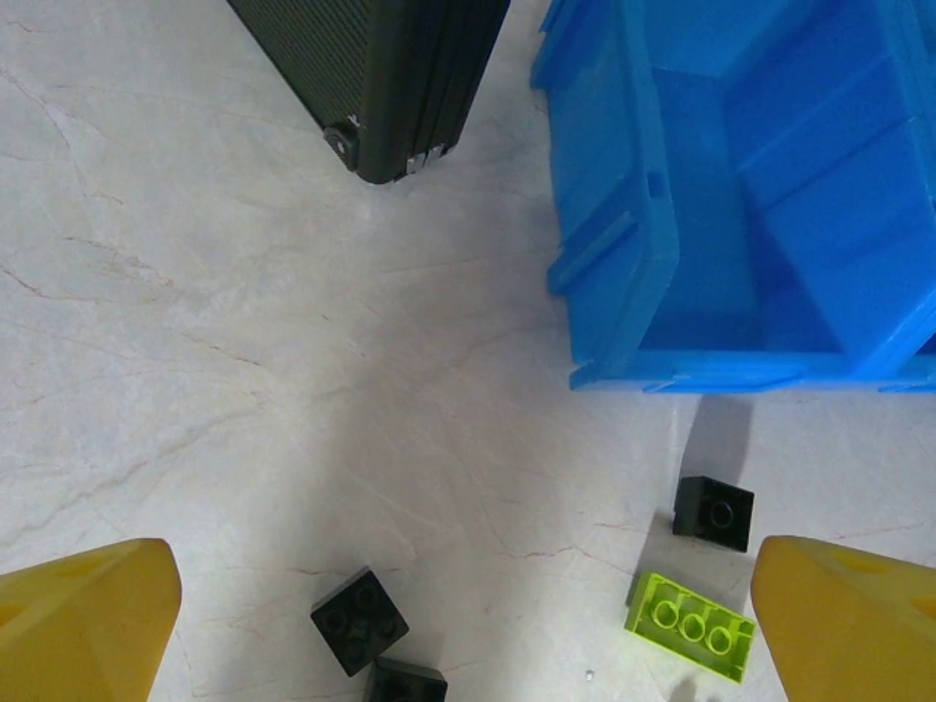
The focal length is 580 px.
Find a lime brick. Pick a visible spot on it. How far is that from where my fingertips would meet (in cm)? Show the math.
Where the fingertips would meet: at (464, 570), depth ≈ 9.3 cm
Lime brick: at (692, 625), depth ≈ 28.9 cm
Ahead = object depth − fingertip depth = 28.9 − 9.3 = 19.6 cm
Right of the fingertips ≈ 11.7 cm
Down from the fingertips ≈ 10.3 cm
Straight-line distance = √(ahead² + right² + down²) = √(19.6² + 11.7² + 10.3²) = 25.0 cm
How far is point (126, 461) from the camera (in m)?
0.259
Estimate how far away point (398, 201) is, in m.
0.321
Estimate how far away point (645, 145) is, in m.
0.228
